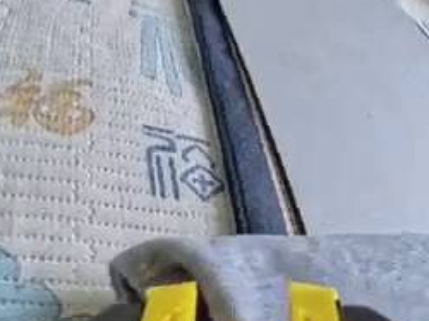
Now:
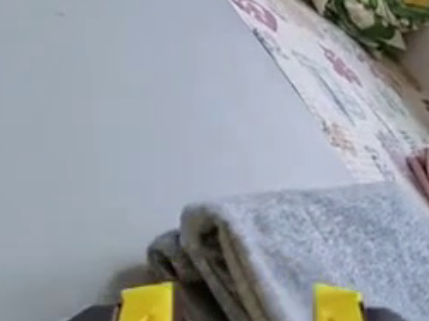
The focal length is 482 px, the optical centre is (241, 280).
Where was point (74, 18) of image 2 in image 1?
[377, 115]
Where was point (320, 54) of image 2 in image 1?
out of view
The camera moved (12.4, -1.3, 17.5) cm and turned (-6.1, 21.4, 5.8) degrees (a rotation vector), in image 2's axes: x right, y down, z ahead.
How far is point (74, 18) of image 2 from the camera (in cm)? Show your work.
In image 1: (377, 115)
Lens distortion: too large to triangulate
Depth by eye: about 53.9 cm
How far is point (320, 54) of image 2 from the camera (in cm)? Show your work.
In image 1: out of view, so can't triangulate
Depth by eye: about 134.8 cm
